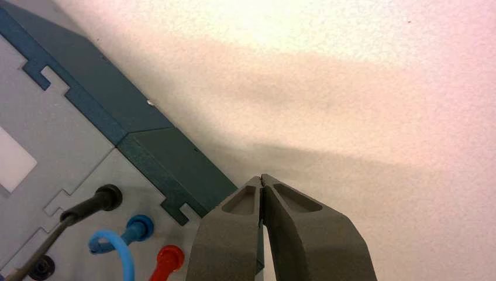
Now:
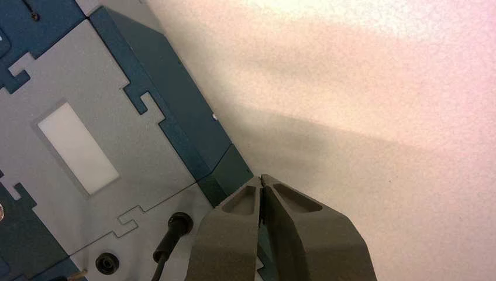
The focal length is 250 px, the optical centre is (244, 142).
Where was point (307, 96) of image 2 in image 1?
[222, 125]
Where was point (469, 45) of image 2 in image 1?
[362, 67]
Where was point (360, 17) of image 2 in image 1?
[260, 48]
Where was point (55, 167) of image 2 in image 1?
out of view
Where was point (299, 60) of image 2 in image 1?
[210, 91]
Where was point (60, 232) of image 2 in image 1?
out of view
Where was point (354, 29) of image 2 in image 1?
[257, 59]
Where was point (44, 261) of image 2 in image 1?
out of view
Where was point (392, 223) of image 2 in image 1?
hidden
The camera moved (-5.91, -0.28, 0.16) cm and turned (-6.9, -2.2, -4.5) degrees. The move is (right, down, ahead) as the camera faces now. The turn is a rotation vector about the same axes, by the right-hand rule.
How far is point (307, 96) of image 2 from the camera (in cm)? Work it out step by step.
In image 1: (222, 125)
Lens distortion: small
Corrected for the turn = (222, 125) rotated by (6.9, 2.2, 4.5) degrees = (234, 93)
Shift in x = 234 - 307 = -73 px
Pixels from centre = 234 - 244 = -10 px
Depth = (focal length * move right - pixels from centre * move ahead) / shift = (250 * (-5.91) - (-10) * 0.16) / (-73) = (-1477.5 - (-1.6)) / (-73) = -1475.9 / (-73) = 20.2 cm
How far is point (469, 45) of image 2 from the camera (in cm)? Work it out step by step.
In image 1: (362, 67)
Lens distortion: small
Corrected for the turn = (362, 67) rotated by (6.9, 2.2, 4.5) degrees = (387, 42)
Shift in x = 387 - 469 = -82 px
Pixels from centre = 387 - 244 = 143 px
Depth = (focal length * move right - pixels from centre * move ahead) / shift = (250 * (-5.91) - 143 * 0.16) / (-82) = (-1477.5 - 22.88) / (-82) = -1500.38 / (-82) = 18.3 cm
